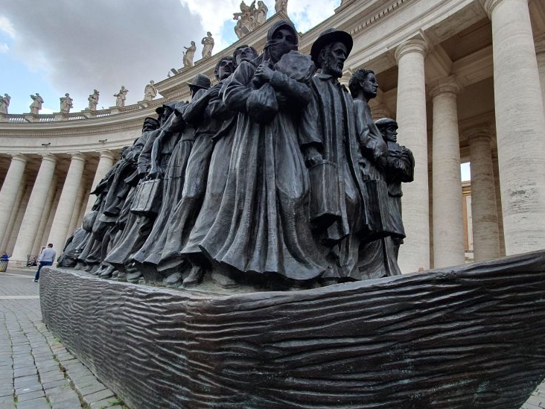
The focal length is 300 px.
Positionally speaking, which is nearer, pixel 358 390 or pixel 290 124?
pixel 358 390

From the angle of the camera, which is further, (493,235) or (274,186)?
(493,235)

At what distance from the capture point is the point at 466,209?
30.1m

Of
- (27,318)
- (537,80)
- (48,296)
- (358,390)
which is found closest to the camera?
(358,390)

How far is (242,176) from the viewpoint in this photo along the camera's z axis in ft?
6.84

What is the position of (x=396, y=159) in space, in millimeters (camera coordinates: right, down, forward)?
(1091, -384, 2583)

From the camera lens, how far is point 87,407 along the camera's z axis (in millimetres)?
2216

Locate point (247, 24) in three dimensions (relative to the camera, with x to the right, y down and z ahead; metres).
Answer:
(-1.52, -11.79, 20.87)

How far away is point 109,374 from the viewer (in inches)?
95.3

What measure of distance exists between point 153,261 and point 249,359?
131 centimetres

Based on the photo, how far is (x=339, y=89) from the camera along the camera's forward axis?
8.63 ft

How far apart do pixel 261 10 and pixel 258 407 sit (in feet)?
77.1

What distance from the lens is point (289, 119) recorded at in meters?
2.34

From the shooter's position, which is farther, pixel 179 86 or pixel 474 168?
pixel 179 86

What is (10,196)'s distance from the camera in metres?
27.5

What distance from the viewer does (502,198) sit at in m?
8.09

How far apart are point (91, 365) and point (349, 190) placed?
2.85 meters

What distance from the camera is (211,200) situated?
2171 mm

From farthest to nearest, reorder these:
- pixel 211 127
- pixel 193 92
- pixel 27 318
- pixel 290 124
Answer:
1. pixel 27 318
2. pixel 193 92
3. pixel 211 127
4. pixel 290 124

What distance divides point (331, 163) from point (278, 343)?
1325mm

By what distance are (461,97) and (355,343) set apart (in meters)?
18.4

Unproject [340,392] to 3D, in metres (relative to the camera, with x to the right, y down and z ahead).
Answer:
(0.29, 0.80, 1.22)

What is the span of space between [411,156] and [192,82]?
225 cm
